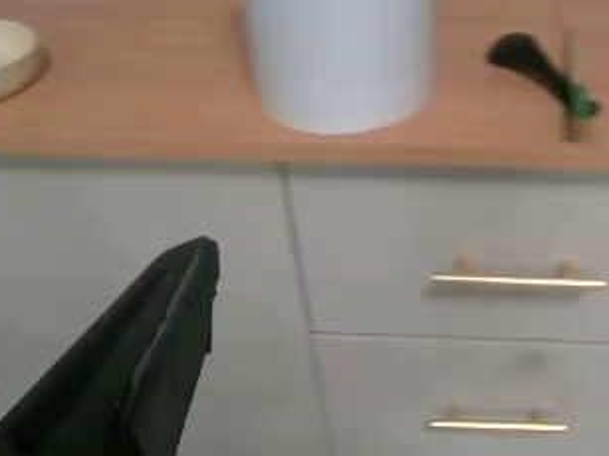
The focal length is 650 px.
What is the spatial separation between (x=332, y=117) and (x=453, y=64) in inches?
5.70

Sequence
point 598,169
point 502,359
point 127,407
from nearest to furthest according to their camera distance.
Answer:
point 127,407 < point 598,169 < point 502,359

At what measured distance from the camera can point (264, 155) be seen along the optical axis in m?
0.495

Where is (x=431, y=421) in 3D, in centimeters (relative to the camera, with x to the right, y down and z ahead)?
(14.1, 21.6, 69.7)

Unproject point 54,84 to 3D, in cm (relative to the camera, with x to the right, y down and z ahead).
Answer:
(-20.3, -11.8, 59.2)

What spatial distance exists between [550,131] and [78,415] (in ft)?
1.473

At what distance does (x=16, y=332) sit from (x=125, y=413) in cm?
68.5

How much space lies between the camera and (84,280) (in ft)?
2.118

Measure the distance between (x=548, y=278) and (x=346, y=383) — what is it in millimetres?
251

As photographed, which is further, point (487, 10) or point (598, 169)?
point (487, 10)

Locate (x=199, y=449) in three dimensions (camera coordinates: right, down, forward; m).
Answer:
(-0.129, 0.278, 0.823)

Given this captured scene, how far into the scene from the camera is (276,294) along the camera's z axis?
0.609m

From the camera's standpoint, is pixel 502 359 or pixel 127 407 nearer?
pixel 127 407

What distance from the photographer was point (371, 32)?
17.35 inches

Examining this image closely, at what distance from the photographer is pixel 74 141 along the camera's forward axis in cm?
52.0

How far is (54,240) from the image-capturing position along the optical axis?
615 millimetres

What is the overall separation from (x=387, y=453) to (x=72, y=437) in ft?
2.362

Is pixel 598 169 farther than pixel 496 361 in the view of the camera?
No

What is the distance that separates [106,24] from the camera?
0.693 metres

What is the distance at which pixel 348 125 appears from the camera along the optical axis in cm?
47.7

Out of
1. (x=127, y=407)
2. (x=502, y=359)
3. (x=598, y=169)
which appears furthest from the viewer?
(x=502, y=359)

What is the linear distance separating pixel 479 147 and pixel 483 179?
0.101 ft

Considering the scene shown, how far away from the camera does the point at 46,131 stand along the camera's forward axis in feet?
1.731
